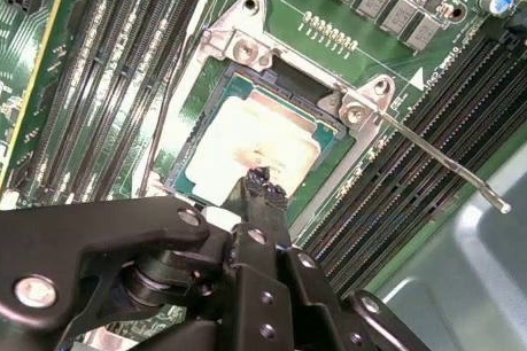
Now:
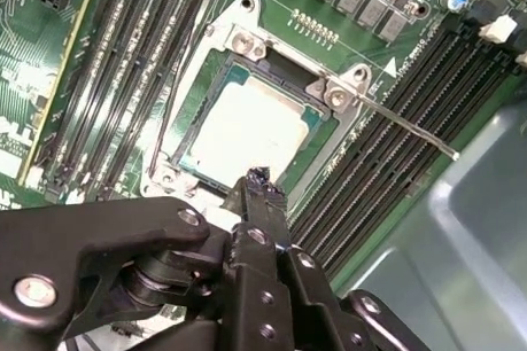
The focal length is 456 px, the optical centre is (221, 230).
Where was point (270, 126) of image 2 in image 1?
[276, 146]
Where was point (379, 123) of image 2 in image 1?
[401, 143]
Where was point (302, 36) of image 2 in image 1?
[315, 42]
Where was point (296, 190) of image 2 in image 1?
[305, 214]
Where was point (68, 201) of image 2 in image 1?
hidden
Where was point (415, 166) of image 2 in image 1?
[441, 190]
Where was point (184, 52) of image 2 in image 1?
[177, 61]
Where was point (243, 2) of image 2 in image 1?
[247, 3]
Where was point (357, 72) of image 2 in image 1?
[378, 85]
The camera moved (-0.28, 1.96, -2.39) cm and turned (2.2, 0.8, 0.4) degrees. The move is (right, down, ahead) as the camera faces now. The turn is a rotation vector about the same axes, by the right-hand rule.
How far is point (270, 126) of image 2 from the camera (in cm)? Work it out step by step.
Match in image 1: (276, 146)
Lens distortion: small
Corrected for the turn = (276, 146) rotated by (-2.2, -0.8, -0.4) degrees = (269, 164)
Disparity in y = 164 - 126 = 38 px
Pixels from centre = 164 - 230 = -66 px
Depth = (focal length × move down - pixels from centre × move ahead) / disparity = (456 × 1.96 - (-66) × (-2.39)) / 38 = (893.76 - 157.74) / 38 = 736.02 / 38 = 19.4 cm
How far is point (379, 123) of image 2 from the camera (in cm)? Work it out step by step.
Match in image 1: (401, 143)
Lens distortion: small
Corrected for the turn = (401, 143) rotated by (-2.2, -0.8, -0.4) degrees = (392, 160)
Disparity in y = 160 - 123 = 37 px
Pixels from centre = 160 - 230 = -70 px
Depth = (focal length × move down - pixels from centre × move ahead) / disparity = (456 × 1.96 - (-70) × (-2.39)) / 37 = (893.76 - 167.3) / 37 = 726.46 / 37 = 19.6 cm
